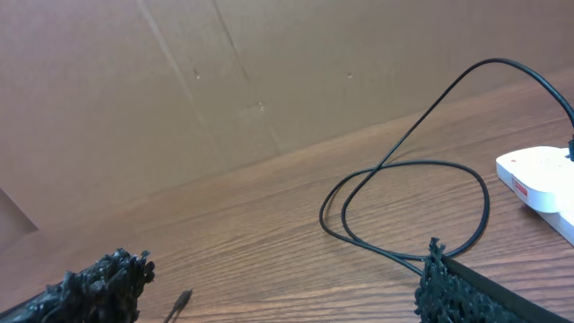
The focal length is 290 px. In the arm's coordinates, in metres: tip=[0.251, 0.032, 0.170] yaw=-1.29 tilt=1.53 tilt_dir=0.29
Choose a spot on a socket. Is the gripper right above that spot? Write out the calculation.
Socket: at (536, 178)
Going straight down, the gripper lands: below the image
Error right in the image ≈ 0.187 m
Error up in the image ≈ 0.154 m
Image right, in the arm's axes = (cos(yaw), sin(yaw)) = (cos(-1.29), sin(-1.29)) = (0.277, -0.961)
Image up, in the arm's axes = (-sin(yaw), cos(yaw)) = (0.961, 0.277)
Move = error right × image right + error up × image up = 0.187 × (0.277, -0.961) + 0.154 × (0.961, 0.277) = (0.200, -0.137) m
Goal = tip + move = (0.251, 0.032) + (0.200, -0.137) = (0.451, -0.105) m
Length of the move = √(0.200² + (-0.137)²) = 0.242 m
Lined up (within 0.02 m)? 0.242 ≥ 0.02, so no
